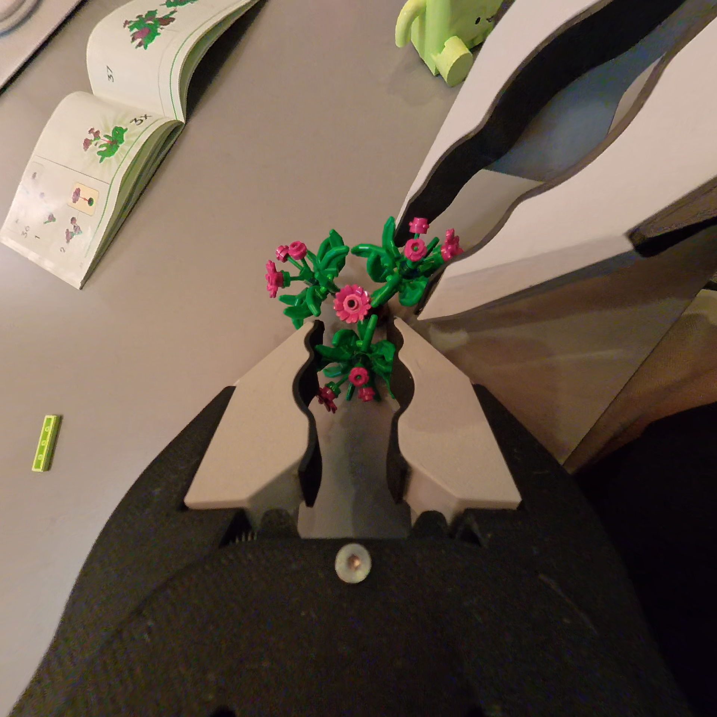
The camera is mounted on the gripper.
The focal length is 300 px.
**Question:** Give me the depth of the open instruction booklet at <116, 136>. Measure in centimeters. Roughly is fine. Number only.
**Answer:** 20

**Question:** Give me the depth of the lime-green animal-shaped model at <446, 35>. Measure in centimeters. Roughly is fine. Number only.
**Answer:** 16

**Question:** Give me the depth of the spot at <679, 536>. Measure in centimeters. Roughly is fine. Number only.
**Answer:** 11

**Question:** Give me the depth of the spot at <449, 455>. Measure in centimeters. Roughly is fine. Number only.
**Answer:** 7

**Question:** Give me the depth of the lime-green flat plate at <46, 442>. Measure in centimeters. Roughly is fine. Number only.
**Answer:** 18

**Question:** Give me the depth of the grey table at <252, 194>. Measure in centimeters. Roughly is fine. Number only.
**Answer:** 19

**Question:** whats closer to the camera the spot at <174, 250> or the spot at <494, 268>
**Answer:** spot at <494, 268>

